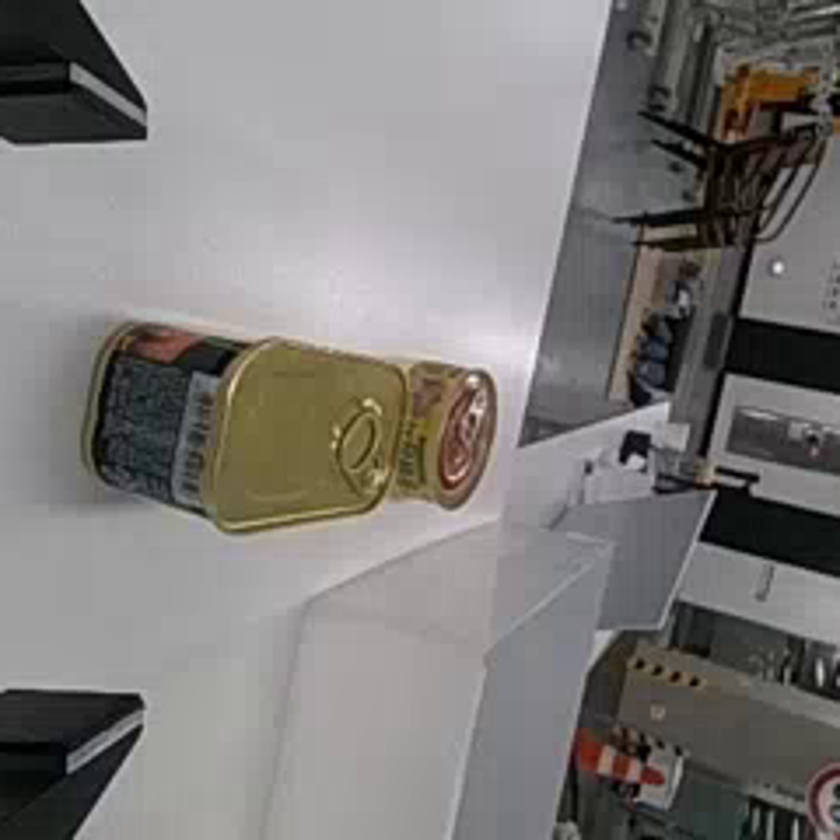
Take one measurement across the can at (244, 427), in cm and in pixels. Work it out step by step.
Actual size ≈ 5.8 cm
Endpoints: (226, 530), (260, 345)
Size in pixels = √((260 − 226)² + (530 − 345)²) = 188 px
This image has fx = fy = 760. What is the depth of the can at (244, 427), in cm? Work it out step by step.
Depth = focal length × actual size / size in pixels = 760 × 5.8 / 188 = 23.4 cm
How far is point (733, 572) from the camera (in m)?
9.025
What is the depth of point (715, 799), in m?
10.152
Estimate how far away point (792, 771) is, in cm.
754.2
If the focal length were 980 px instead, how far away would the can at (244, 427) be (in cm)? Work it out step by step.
Depth = focal length × actual size / size in pixels = 980 × 5.8 / 188 = 30.2 cm
